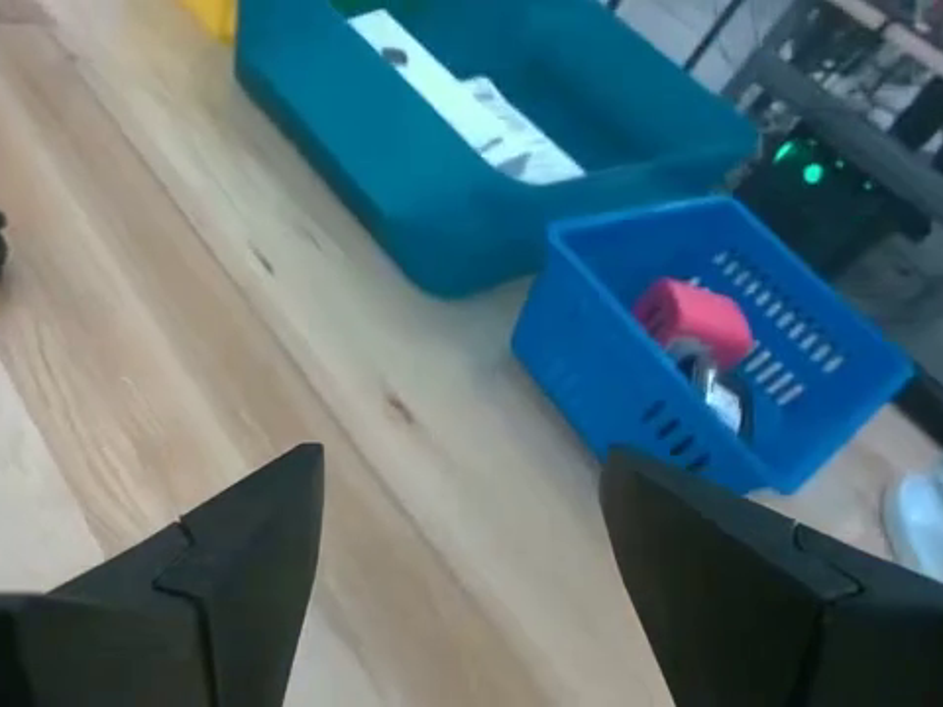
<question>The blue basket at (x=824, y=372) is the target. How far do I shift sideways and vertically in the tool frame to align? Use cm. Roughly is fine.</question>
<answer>It's 18 centimeters right and 5 centimeters down.</answer>
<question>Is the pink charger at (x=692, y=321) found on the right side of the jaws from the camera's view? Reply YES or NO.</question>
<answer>YES.</answer>
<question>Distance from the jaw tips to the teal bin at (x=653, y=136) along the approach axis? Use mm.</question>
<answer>Around 342 millimeters forward.</answer>
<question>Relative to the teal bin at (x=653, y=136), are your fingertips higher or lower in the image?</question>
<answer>The fingertips are lower in the image.</answer>
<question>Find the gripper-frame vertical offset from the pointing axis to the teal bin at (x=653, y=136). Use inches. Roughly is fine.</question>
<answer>Move the gripper 2 inches up.</answer>
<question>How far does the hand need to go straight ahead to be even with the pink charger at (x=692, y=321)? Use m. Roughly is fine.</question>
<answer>Approx. 0.17 meters.</answer>
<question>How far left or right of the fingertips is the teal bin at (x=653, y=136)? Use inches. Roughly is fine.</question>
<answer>It comes to 6 inches right.</answer>
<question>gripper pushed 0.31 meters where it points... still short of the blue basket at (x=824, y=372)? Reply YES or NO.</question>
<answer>NO.</answer>
